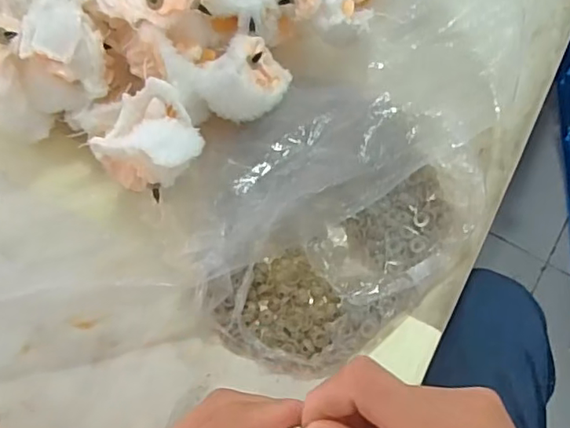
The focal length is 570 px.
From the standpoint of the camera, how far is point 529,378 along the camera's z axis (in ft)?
1.257

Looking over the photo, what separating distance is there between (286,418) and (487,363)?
0.198m

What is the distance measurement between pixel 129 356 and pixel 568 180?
1.008 m

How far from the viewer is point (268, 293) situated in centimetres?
32.9

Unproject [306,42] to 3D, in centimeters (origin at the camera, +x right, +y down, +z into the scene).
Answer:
(1.5, -11.4, 38.3)

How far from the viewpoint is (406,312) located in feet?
1.047

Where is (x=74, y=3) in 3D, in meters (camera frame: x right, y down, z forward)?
(-0.124, -0.124, 0.347)

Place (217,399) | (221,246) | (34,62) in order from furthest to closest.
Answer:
(34,62) > (221,246) > (217,399)

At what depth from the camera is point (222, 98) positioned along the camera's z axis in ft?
1.083

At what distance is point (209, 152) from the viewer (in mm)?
345

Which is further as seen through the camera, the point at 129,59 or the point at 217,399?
the point at 129,59

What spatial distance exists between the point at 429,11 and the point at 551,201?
0.874 m

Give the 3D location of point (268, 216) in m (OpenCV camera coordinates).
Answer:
(-0.009, 0.001, 0.306)

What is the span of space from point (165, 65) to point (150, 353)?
0.538 ft

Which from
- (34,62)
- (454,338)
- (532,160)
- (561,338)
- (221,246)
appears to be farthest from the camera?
(532,160)

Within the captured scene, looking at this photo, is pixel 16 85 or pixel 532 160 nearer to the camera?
pixel 16 85

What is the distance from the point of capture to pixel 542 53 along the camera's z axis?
0.390m

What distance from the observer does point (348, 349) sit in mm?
311

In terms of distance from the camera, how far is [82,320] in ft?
1.076

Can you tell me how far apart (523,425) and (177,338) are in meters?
0.237

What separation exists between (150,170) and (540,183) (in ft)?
3.240

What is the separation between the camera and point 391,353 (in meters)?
0.317

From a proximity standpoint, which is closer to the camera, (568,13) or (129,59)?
(129,59)
